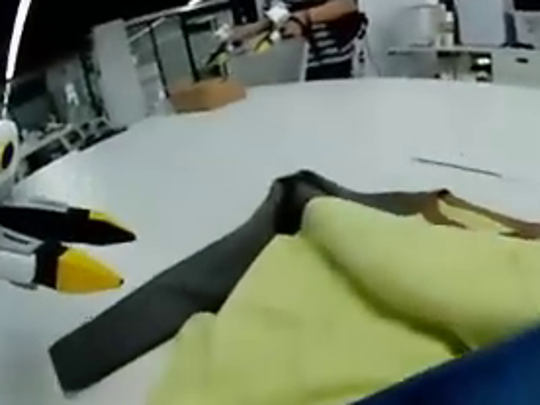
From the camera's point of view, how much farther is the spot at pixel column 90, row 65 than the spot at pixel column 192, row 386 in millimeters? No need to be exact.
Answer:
approximately 5070 mm
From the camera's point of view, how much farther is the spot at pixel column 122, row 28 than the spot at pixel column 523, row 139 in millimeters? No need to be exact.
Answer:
approximately 4884 mm
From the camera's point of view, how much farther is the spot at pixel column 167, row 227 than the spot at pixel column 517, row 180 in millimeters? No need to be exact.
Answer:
approximately 102 mm
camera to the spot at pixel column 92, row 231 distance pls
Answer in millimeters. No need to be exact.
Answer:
approximately 339 mm
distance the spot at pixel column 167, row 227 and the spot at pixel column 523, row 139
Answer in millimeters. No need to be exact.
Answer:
approximately 484 mm
